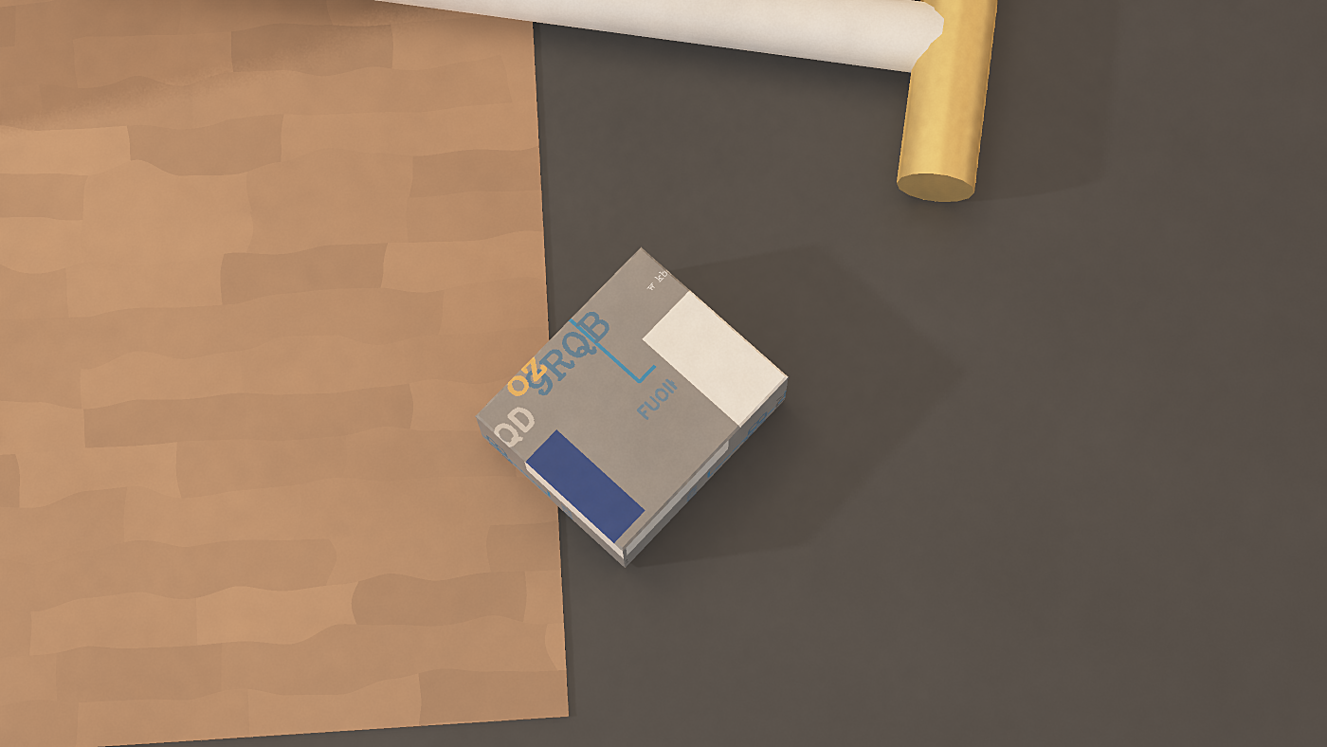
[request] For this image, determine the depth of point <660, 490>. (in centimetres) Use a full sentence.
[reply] As far as I can tell, point <660, 490> is 76.2 centimeters from the camera.
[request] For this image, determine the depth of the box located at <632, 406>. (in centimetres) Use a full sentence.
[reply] As far as I can tell, the box located at <632, 406> is 77.0 centimeters from the camera.
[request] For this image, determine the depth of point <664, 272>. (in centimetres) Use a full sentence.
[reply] As far as I can tell, point <664, 272> is 78.2 centimeters from the camera.
